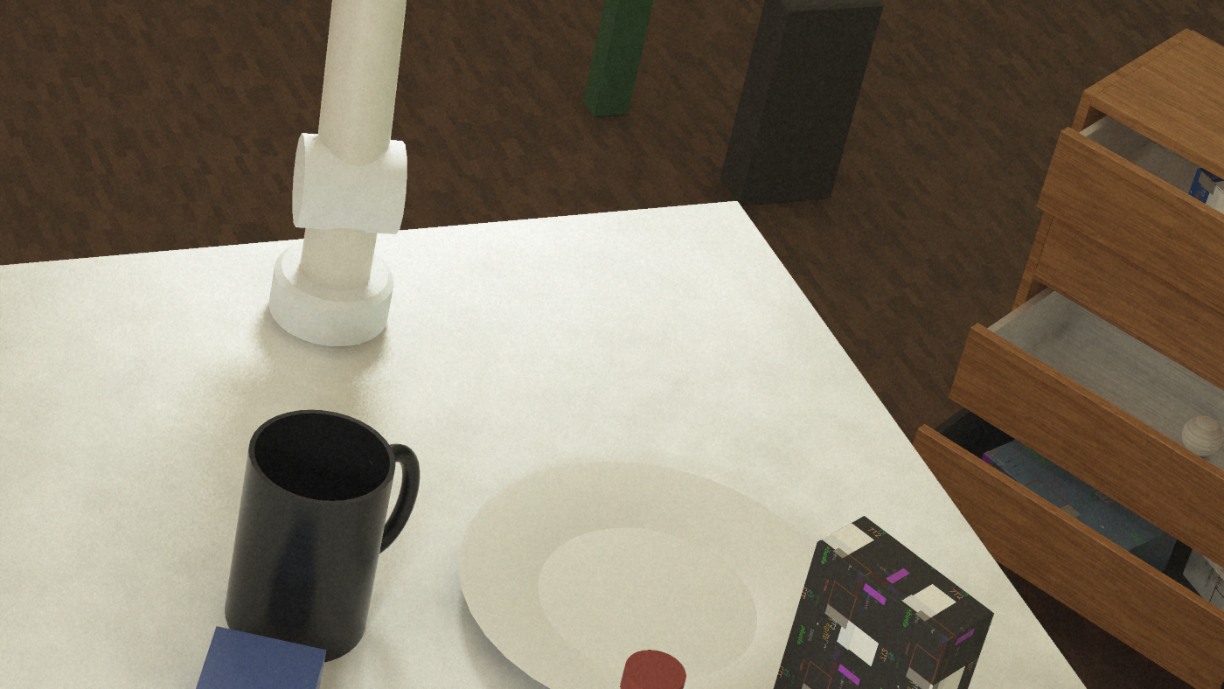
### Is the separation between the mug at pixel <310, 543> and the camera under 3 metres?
Yes

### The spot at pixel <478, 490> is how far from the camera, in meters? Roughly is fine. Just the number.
1.8

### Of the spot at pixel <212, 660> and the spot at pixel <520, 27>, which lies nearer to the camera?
spot at pixel <212, 660>

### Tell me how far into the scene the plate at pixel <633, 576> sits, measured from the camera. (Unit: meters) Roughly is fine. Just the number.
1.8

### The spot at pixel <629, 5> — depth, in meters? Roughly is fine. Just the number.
3.6

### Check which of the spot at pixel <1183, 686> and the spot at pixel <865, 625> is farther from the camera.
spot at pixel <1183, 686>

